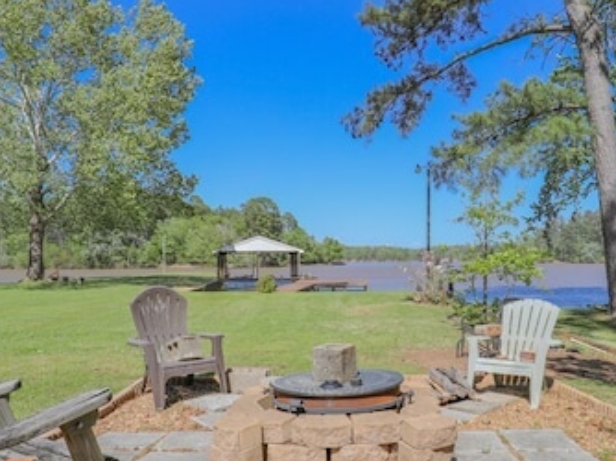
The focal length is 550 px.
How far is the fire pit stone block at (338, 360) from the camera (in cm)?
385.0
